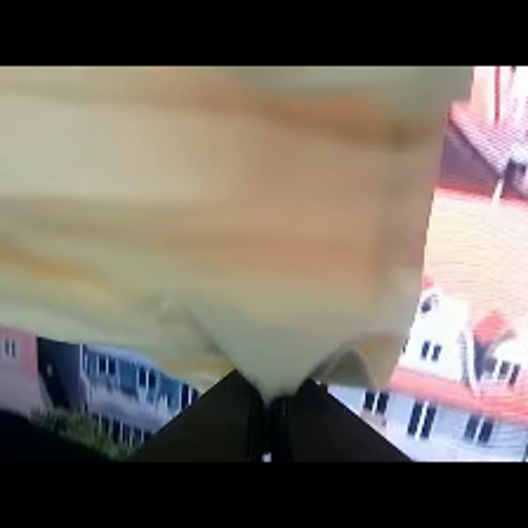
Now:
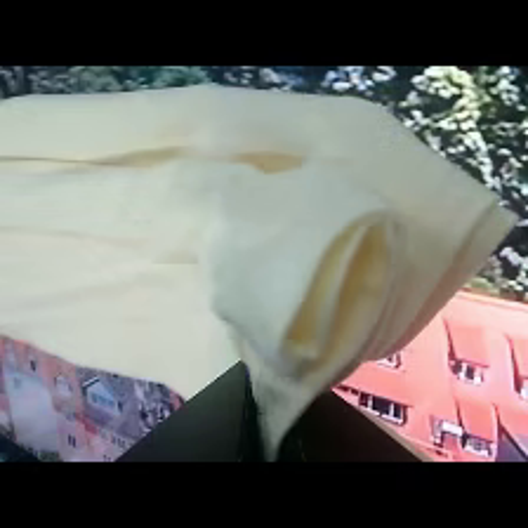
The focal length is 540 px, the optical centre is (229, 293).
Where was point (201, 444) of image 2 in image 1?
on the gripper
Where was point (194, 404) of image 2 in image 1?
on the gripper
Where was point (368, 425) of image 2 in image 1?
on the gripper
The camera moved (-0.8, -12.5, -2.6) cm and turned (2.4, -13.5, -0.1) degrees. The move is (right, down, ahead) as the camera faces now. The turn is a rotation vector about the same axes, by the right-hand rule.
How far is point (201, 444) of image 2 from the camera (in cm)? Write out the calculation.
Match in image 1: it moves with the camera, so can't triangulate
Estimated depth: about 10.5 cm
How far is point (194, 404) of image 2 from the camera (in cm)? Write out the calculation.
Match in image 1: it moves with the camera, so can't triangulate
Estimated depth: about 12.7 cm
